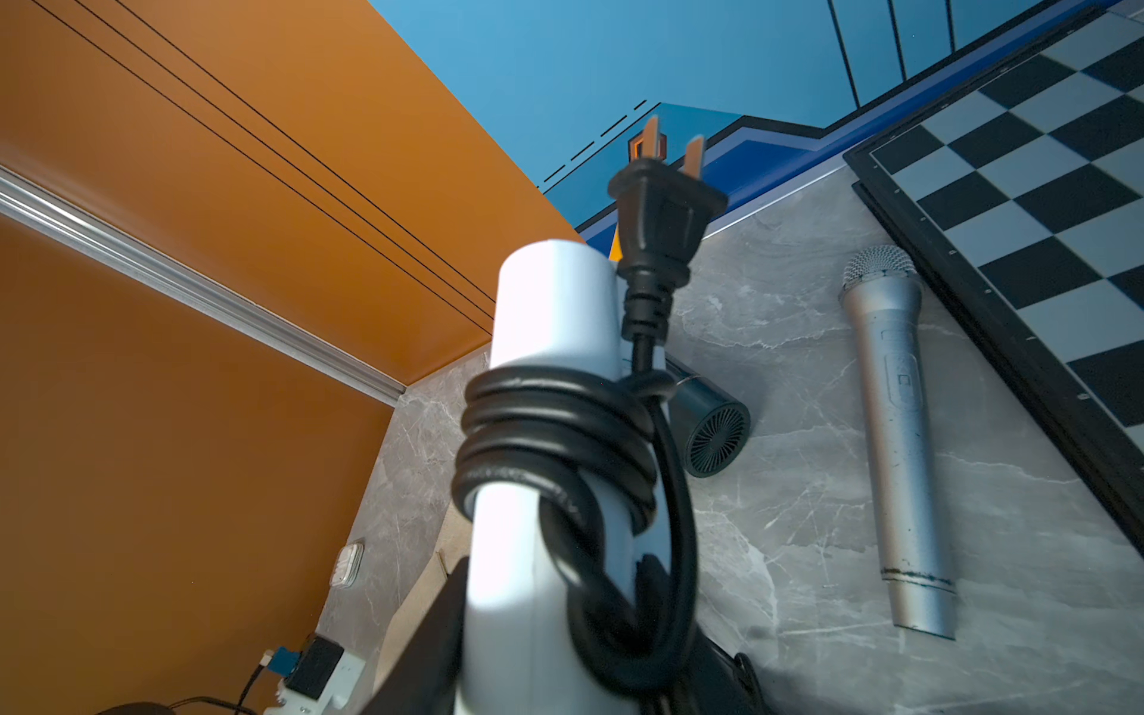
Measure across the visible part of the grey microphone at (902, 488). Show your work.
Real span: about 22.7 cm
Opposite edges: (875, 245), (918, 630)
Apparent span = sqrt((918 - 875)^2 + (630 - 245)^2) = 387 px
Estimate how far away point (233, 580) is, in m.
0.66
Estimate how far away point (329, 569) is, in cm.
75.6
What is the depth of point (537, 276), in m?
0.09
